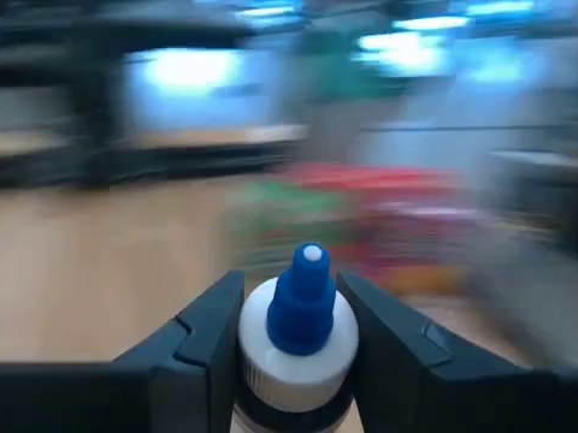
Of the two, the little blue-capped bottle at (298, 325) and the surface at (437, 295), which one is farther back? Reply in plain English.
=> Looks like the surface at (437, 295).
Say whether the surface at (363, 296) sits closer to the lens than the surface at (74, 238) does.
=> yep
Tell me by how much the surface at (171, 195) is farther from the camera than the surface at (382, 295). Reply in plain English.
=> 418 millimeters, approximately.
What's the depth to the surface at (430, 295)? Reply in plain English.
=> Close to 380 millimeters.
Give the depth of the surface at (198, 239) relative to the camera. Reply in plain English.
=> Roughly 442 millimeters from the viewpoint.
